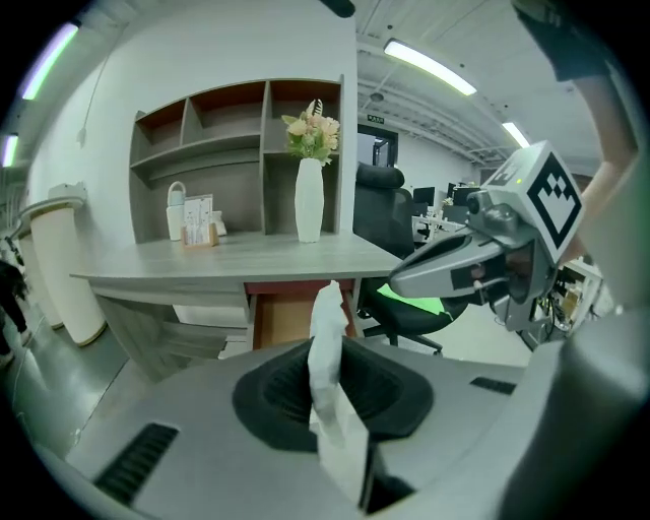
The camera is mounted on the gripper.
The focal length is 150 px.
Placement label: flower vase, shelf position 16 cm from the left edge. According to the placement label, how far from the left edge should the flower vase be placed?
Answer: 16 cm
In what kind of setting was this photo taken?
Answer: It was taken indoors, in a room resembling an office or workspace.
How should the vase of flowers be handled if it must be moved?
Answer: Hold it upright and steady.
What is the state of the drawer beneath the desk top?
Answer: The drawer is open.
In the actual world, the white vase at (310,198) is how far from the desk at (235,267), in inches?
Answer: 9.3
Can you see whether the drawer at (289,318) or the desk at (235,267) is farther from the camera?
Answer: drawer
